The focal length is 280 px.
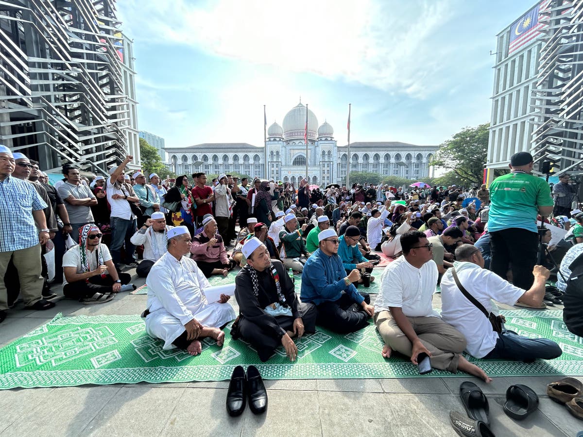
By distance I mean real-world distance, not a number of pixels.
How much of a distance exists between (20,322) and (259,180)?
220 inches

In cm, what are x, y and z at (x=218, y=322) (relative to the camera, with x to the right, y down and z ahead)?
(-82, 118, 314)

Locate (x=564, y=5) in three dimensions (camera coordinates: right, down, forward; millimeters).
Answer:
(13809, -10784, 14102)

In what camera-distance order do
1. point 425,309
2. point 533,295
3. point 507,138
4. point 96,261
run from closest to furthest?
point 533,295
point 425,309
point 96,261
point 507,138

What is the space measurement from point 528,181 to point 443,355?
2.60 meters

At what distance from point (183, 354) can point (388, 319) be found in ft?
6.60

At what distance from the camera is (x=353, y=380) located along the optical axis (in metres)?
2.32

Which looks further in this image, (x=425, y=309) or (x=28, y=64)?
(x=28, y=64)

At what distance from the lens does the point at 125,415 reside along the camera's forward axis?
1969 millimetres

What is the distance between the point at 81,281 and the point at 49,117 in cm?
781

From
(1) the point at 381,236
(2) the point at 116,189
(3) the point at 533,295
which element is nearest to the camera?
(3) the point at 533,295

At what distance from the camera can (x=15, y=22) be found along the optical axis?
26.7 ft

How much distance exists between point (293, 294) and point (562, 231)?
506 centimetres

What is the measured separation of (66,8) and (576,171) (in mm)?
23376

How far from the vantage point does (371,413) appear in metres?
1.97

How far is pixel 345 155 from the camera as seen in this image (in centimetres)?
7919

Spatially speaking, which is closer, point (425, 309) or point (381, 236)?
point (425, 309)

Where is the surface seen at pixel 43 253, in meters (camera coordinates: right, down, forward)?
(-3.83, 0.55, 4.31)

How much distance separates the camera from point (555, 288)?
4023mm

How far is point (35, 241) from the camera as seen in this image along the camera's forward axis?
3639 millimetres

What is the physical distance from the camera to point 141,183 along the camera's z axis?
20.2 ft

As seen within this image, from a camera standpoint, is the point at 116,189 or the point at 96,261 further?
the point at 116,189

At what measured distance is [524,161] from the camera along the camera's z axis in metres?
3.50
